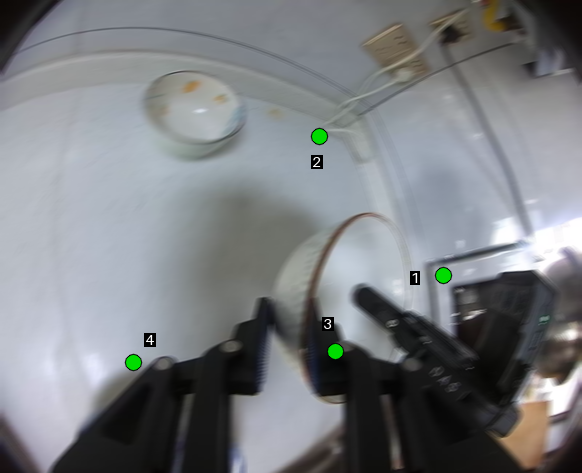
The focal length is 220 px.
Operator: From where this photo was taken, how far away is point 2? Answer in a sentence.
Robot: It's about 41.4 cm away.
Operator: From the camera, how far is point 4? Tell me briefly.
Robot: Looks like 15.4 cm.
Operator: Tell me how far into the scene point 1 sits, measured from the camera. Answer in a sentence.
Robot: It's 37.9 cm away.
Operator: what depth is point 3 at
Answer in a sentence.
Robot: It's about 7.4 cm away.
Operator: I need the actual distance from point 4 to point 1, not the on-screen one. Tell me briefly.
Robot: Roughly 51.8 cm.
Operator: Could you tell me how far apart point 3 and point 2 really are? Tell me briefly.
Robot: ~42.8 cm
